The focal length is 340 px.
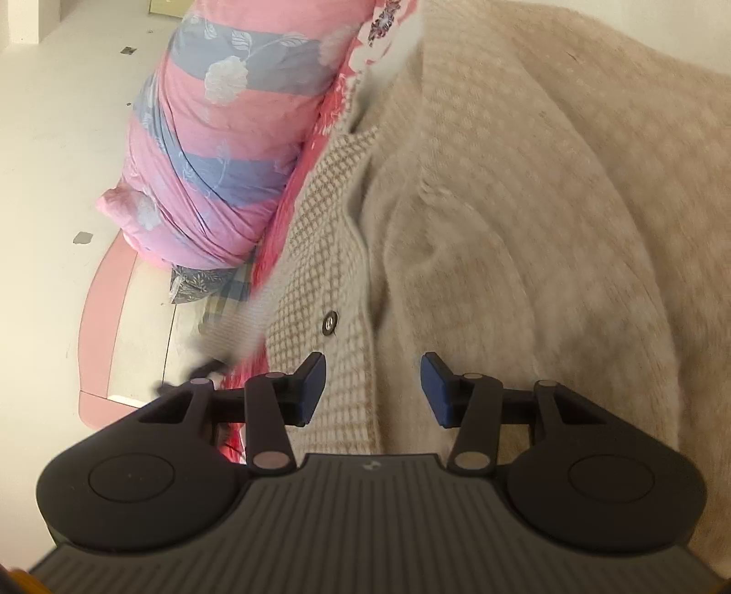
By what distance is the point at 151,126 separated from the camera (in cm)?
68.3

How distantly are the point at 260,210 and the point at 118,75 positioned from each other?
1.52m

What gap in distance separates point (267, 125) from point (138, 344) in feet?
2.59

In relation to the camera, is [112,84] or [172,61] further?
[112,84]

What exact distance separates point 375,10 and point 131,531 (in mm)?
864

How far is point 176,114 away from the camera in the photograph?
0.65 m

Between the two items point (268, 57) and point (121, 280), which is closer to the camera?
point (268, 57)

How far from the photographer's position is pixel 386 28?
49.8 cm

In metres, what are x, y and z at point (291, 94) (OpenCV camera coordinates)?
(-0.181, -0.431, 0.672)

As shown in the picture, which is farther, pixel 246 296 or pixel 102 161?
pixel 102 161

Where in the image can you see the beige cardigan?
(526, 206)

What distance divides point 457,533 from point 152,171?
0.96 metres

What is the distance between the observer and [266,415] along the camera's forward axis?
77 mm

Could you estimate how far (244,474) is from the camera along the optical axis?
5.3 centimetres

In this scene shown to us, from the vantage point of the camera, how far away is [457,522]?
41 millimetres

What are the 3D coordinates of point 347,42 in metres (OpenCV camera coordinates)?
(-0.055, -0.552, 0.635)

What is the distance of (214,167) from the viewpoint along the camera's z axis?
0.72m

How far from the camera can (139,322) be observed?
93.7 cm
